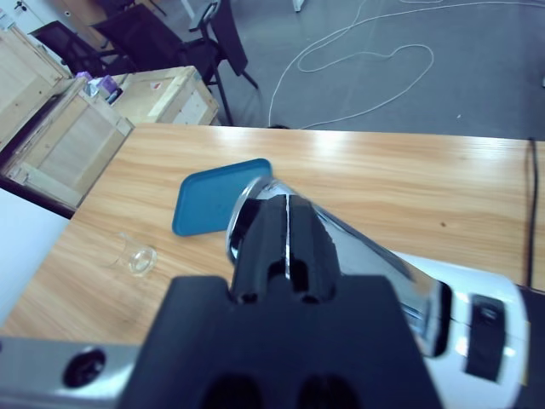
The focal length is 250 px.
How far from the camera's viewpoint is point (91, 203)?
28.60 inches

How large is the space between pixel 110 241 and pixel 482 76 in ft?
6.536

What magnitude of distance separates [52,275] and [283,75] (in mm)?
1983

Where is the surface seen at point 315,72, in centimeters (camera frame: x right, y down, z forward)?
(27.2, -108.5, 190.9)

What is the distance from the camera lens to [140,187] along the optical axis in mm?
688

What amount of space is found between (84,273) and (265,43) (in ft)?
8.082

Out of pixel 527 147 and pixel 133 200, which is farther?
pixel 133 200

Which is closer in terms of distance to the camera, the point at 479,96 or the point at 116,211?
the point at 116,211

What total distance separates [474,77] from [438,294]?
185.4 centimetres

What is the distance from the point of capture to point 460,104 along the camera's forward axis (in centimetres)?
139.3

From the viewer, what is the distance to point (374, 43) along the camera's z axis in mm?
1863

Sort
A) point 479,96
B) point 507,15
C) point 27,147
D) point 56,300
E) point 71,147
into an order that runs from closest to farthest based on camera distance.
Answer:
point 56,300
point 27,147
point 71,147
point 479,96
point 507,15

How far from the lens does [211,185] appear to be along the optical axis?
601 millimetres

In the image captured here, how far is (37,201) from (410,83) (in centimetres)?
193.8

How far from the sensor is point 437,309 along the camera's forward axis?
0.543 feet

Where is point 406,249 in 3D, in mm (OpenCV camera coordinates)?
(202, 52, 401)

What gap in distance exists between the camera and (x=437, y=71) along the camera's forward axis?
1.554m

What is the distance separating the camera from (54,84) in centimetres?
84.3

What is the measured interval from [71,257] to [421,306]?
2.591ft

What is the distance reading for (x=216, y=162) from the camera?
63.9cm

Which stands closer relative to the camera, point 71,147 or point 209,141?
point 209,141

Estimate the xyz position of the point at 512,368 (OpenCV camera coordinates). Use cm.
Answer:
(13.4, 8.8, 14.0)

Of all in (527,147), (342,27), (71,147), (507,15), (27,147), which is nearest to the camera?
(527,147)
